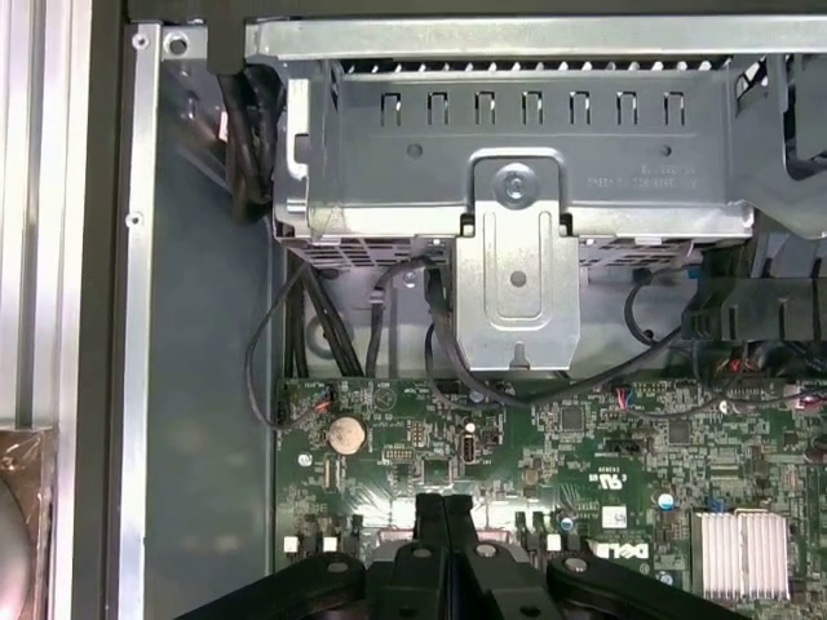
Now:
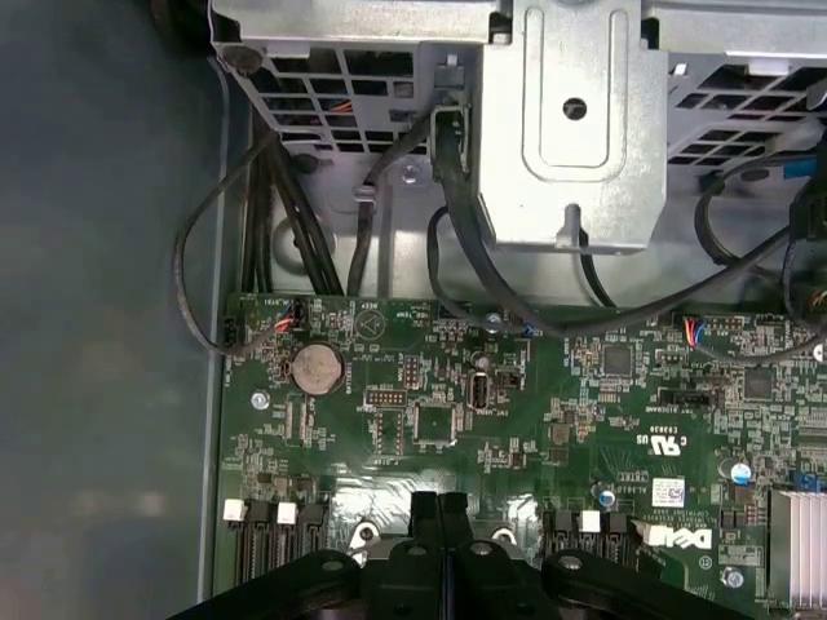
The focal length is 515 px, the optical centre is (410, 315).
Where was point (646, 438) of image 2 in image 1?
[596, 476]
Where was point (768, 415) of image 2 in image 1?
[687, 455]
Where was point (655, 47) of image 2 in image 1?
[570, 234]
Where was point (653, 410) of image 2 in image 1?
[600, 455]
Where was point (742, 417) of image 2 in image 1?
[668, 458]
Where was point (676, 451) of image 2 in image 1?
[619, 485]
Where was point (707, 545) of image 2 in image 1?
[645, 556]
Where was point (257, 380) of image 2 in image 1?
[302, 444]
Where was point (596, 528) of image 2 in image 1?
[558, 548]
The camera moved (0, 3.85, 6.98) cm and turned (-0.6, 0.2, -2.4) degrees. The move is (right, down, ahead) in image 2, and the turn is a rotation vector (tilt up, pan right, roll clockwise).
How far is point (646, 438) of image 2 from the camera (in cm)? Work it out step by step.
Match in image 1: (596, 476)
Lens distortion: small
Corrected for the turn = (596, 476) rotated by (0.6, -0.2, 2.4) degrees = (587, 477)
Parallax in x = 587 - 646 = -59 px
Pixels from centre = 587 - 410 = 177 px
Depth = (focal length × move right - pixels from centre × move ahead) / parallax = (515 × 0 - 177 × 6.98) / (-59) = (0 - 1235.46) / (-59) = -1235.46 / (-59) = 20.9 cm
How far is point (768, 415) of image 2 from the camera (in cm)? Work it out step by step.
Match in image 1: (687, 455)
Lens distortion: small
Corrected for the turn = (687, 455) rotated by (0.6, -0.2, 2.4) degrees = (678, 460)
Parallax in x = 678 - 768 = -90 px
Pixels from centre = 678 - 410 = 268 px
Depth = (focal length × move right - pixels from centre × move ahead) / parallax = (515 × 0 - 268 × 6.98) / (-90) = (0 - 1870.64) / (-90) = -1870.64 / (-90) = 20.8 cm
